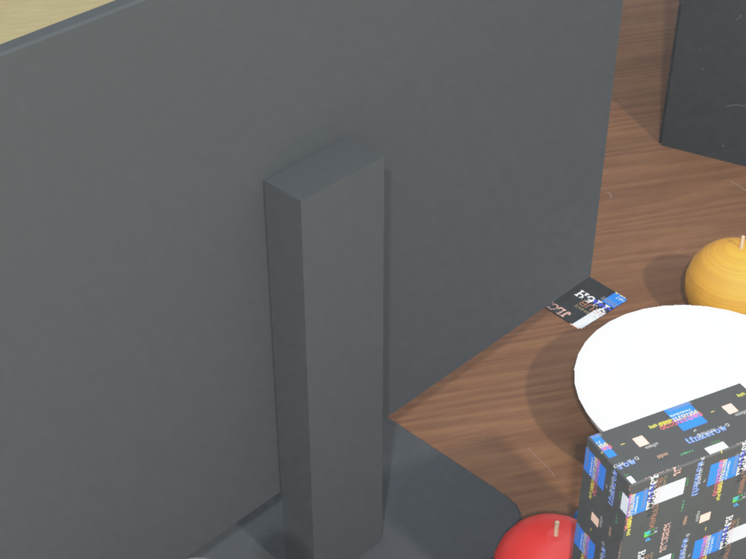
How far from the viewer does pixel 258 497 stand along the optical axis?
0.754 m

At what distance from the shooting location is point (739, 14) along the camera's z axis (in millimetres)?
1107

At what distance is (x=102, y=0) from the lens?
2853 millimetres

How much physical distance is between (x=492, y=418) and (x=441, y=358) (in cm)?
10.8

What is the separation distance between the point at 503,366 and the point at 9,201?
49.5 cm

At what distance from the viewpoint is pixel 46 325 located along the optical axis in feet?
1.914

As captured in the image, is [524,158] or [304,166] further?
[524,158]

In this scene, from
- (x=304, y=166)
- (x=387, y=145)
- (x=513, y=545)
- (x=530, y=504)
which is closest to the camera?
(x=304, y=166)

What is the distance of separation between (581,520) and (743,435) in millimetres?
91

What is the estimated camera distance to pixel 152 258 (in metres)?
0.612

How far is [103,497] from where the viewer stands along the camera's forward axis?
2.162ft

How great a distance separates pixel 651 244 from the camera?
3.559 feet

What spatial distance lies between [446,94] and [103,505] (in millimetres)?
274

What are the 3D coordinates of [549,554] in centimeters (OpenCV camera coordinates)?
(9.6, 15.0, 74.7)

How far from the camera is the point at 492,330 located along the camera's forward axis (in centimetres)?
86.5

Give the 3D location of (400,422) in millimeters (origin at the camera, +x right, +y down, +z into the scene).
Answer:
(18, 96, 920)

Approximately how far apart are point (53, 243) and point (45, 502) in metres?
0.135

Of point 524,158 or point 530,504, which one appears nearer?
point 524,158

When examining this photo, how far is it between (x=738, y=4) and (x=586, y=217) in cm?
31.8

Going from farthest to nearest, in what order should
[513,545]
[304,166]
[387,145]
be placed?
[513,545] > [387,145] > [304,166]

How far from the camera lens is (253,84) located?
61.2 cm

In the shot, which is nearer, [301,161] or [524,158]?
[301,161]

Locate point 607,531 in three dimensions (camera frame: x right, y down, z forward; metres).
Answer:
(0.113, 0.122, 0.660)
